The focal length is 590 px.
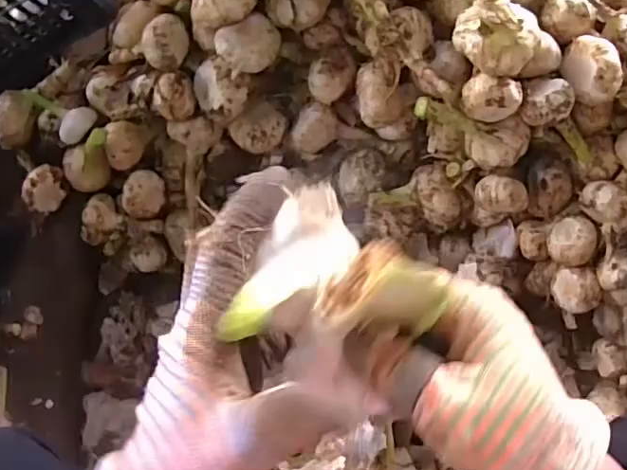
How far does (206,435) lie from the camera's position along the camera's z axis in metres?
0.206

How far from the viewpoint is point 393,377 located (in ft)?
0.738

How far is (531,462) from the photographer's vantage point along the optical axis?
20.1 cm

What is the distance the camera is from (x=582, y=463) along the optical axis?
0.200 metres

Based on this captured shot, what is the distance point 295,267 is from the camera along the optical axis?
0.244 metres

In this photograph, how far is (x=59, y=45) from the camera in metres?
0.599

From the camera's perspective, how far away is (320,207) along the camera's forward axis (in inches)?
9.87

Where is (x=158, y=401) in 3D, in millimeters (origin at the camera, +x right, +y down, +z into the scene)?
(-64, 66, 225)

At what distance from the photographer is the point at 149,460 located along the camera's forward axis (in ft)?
0.704

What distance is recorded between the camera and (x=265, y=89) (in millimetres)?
579
